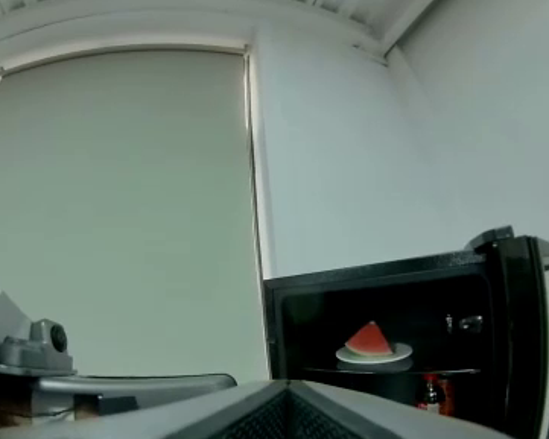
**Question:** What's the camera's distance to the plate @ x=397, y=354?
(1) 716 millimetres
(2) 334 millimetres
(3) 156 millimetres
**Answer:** 2

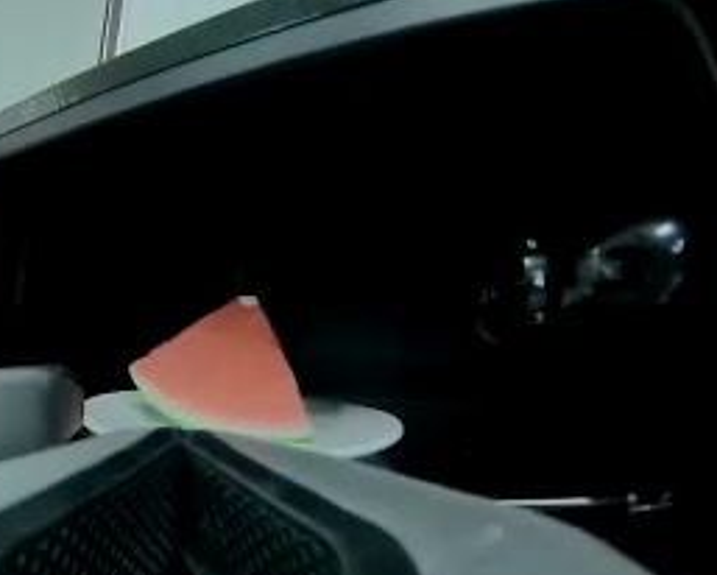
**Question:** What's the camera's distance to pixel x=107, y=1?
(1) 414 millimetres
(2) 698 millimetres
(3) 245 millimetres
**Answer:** 2

